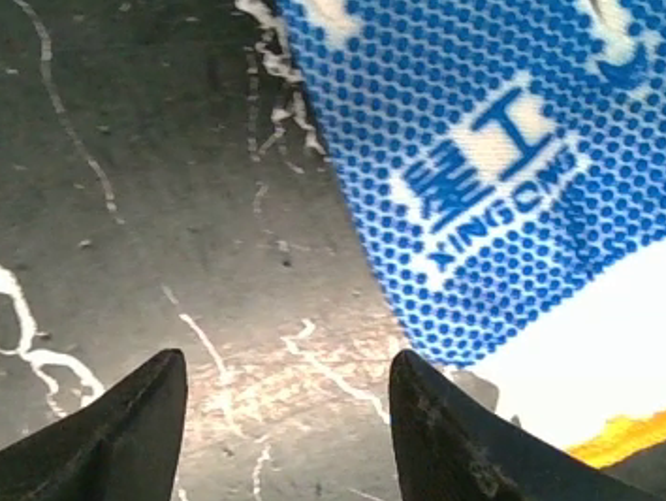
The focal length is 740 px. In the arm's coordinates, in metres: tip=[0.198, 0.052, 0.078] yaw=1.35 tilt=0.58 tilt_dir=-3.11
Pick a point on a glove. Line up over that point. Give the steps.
Glove: at (531, 123)
Going straight down, the gripper lands at: (329, 270)
Gap right in the image: about 0.052 m
Gap up in the image: about 0.044 m
Image right, in the arm's axes = (cos(yaw), sin(yaw)) = (cos(1.35), sin(1.35)) = (0.219, 0.976)
Image up, in the arm's axes = (-sin(yaw), cos(yaw)) = (-0.976, 0.219)
Move = gap right * image right + gap up * image up = 0.052 * (0.219, 0.976) + 0.044 * (-0.976, 0.219) = (-0.032, 0.060) m
Goal = tip + move = (0.198, 0.052) + (-0.032, 0.060) = (0.166, 0.112) m
Distance to move = sqrt((-0.032)^2 + 0.060^2) = 0.068 m
Lined up before moving (within 0.02 m)? 0.068 >= 0.02, so no
